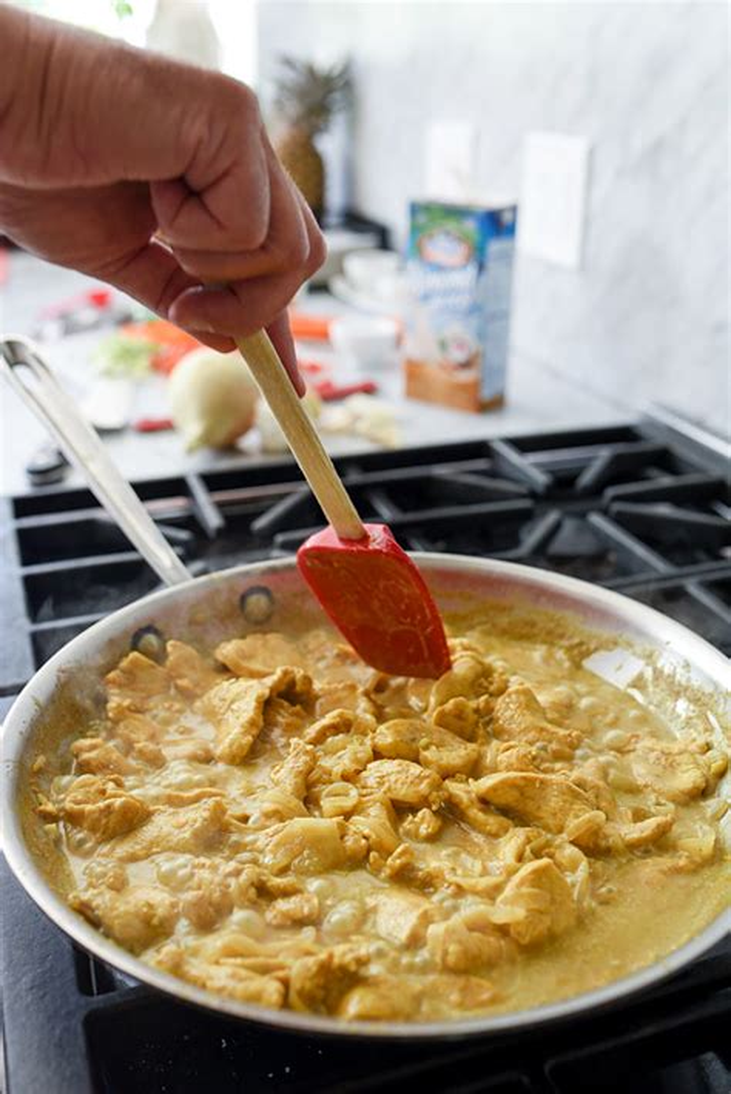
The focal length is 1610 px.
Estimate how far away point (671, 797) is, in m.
0.788
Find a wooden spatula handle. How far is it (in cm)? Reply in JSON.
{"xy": [301, 435], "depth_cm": 80.8}
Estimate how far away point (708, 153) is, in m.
1.109
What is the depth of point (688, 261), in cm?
115.2
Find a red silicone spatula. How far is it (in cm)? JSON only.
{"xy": [352, 547], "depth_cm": 82.5}
